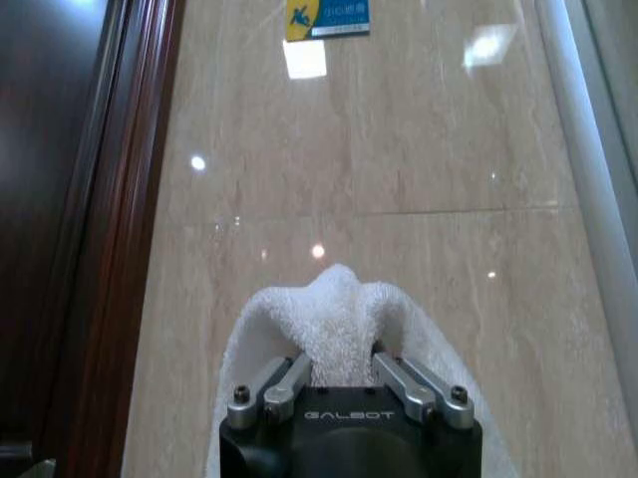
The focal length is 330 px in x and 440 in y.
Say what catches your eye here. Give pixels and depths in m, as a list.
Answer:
- towel (334,310): 0.181 m

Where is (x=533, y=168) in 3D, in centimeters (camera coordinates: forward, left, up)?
(37.5, -24.7, 6.9)

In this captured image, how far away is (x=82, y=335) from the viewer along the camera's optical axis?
18.18 inches

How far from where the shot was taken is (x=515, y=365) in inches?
12.65

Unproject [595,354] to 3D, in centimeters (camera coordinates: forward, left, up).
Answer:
(31.7, -27.0, -7.9)

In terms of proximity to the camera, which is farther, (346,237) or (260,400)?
(346,237)

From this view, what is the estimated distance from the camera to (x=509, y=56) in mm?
420

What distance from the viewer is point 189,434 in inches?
12.99

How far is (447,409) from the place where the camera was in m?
0.13

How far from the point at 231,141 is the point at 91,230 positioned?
0.904 ft

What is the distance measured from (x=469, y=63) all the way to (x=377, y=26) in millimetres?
131

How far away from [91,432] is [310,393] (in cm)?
29.8

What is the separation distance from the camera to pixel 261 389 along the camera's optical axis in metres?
0.14

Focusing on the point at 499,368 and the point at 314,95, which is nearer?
the point at 499,368

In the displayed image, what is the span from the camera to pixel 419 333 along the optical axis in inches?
7.23

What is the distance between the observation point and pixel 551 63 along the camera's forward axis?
40.6 centimetres

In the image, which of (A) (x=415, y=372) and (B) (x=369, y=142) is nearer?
(A) (x=415, y=372)

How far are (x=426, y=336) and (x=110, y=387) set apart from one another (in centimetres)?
31.8
